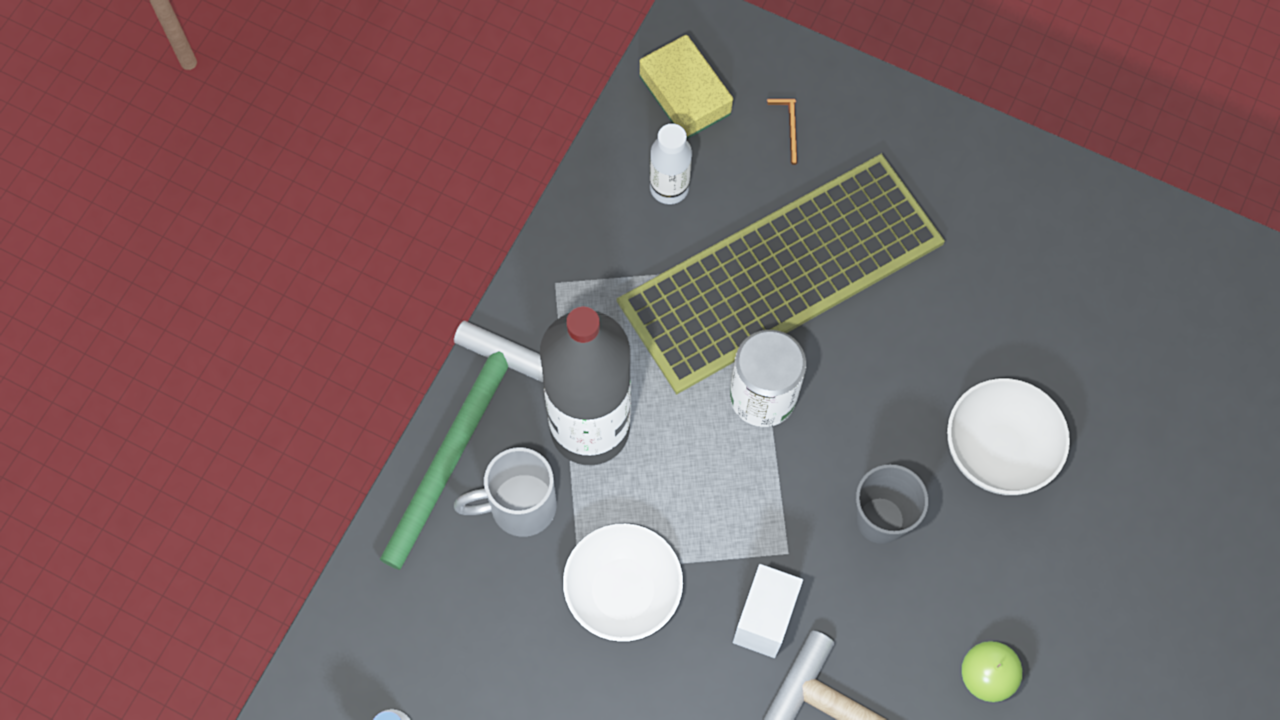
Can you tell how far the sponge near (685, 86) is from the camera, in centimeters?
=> 193
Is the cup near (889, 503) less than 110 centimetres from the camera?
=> No
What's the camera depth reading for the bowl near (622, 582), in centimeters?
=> 175
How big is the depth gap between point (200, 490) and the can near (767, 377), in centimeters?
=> 91
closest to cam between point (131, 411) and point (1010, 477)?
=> point (1010, 477)
